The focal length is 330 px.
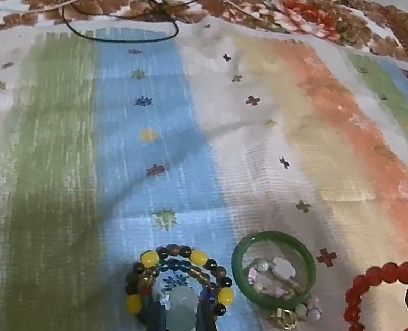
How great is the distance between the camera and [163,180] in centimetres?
30.9

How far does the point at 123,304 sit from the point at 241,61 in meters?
0.409

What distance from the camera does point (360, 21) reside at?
776mm

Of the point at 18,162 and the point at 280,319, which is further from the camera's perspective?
the point at 18,162

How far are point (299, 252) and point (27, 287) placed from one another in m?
0.236

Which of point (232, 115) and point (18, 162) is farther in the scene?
point (232, 115)

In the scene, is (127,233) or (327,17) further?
(327,17)

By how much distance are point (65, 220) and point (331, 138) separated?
34.1 centimetres

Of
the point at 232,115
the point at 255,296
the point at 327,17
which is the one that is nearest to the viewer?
the point at 255,296

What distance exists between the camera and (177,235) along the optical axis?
0.899 ft

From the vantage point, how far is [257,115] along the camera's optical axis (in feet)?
1.341

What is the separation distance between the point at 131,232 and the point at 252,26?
54.3 cm

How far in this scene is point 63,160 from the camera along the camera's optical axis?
0.308m

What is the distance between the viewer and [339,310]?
0.249m

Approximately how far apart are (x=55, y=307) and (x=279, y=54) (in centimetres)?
53.4

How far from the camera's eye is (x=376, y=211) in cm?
34.3

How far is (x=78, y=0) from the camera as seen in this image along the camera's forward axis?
0.582 m

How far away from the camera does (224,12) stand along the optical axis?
2.121 feet

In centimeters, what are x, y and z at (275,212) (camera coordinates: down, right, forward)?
(4.3, 6.9, 30.9)

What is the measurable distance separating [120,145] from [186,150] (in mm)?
69

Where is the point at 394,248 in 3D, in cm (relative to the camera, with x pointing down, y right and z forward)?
(8.1, 21.4, 31.4)

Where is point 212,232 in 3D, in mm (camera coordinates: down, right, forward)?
(58, 8, 282)

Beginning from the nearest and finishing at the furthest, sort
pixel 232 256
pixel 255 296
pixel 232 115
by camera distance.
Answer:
pixel 255 296
pixel 232 256
pixel 232 115
